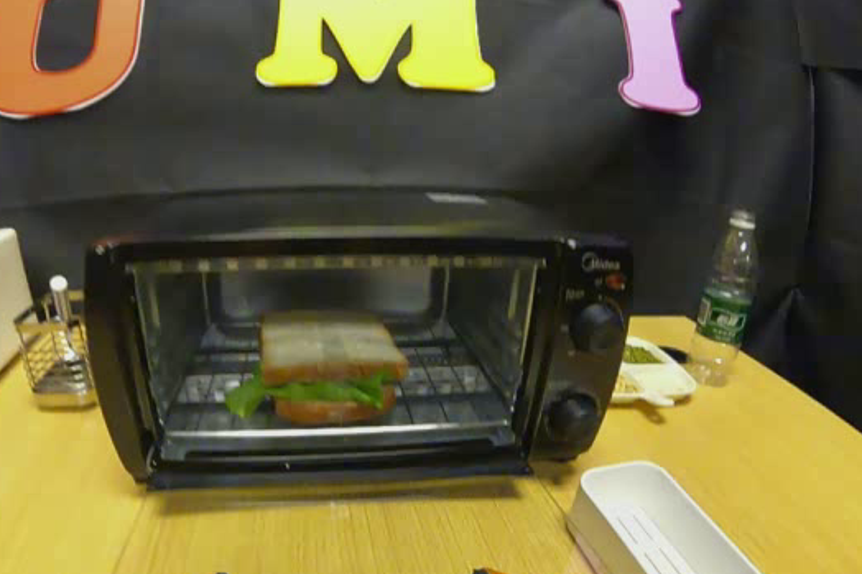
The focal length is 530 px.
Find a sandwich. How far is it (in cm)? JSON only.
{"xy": [329, 354], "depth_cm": 34.6}
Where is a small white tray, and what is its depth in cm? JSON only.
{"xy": [673, 568], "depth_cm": 26.0}
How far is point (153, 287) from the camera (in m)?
0.309
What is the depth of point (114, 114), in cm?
58.5
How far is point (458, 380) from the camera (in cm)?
39.0
